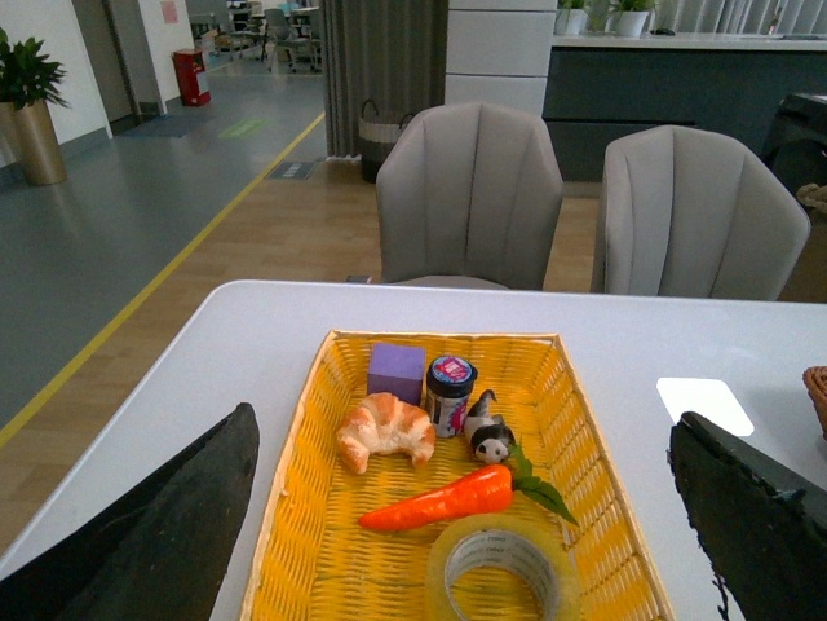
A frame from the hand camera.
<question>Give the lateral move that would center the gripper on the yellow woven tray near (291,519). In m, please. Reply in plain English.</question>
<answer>To line the gripper up with the yellow woven tray near (291,519), it needs to move 0.105 m left.</answer>
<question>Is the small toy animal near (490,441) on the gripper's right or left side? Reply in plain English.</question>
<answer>To center on the small toy animal near (490,441), the arm must translate right.</answer>
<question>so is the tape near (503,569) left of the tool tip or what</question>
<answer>no</answer>
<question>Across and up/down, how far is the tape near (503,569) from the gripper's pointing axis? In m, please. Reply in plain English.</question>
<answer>To center the tape near (503,569) on the tool axis, the gripper moves 0.066 m right and 0.321 m down.</answer>
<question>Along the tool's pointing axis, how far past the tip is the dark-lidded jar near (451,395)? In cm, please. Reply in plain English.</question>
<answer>The approach depth from the fingertips to the dark-lidded jar near (451,395) is about 31.8 cm.</answer>
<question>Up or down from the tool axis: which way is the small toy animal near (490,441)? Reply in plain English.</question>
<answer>In the gripper frame, pointing straight at the small toy animal near (490,441) requires the gripper to move down.</answer>
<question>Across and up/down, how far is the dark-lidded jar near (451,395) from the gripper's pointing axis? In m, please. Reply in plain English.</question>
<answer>To line the gripper up with the dark-lidded jar near (451,395) in its own frame, it should move 0.029 m right and 0.246 m down.</answer>
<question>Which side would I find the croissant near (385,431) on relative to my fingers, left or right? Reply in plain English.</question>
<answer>With respect to the fingers, the croissant near (385,431) is located on the left.</answer>
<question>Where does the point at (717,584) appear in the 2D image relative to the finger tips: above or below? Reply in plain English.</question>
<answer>In the 2D image, the point at (717,584) is below the finger tips.</answer>
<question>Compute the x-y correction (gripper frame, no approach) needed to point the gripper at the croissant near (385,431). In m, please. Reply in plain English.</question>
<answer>Aligning the claw with the croissant near (385,431) in gripper coordinates takes 0.035 m left and 0.277 m down.</answer>
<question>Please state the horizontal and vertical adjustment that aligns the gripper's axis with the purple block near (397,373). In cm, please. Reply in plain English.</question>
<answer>The sideways and vertical offset from the gripper's axis to the purple block near (397,373) is 2.5 cm left and 24.7 cm down.</answer>
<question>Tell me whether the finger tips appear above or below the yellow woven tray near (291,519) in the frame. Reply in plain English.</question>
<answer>In the frame, the finger tips are above the yellow woven tray near (291,519).</answer>
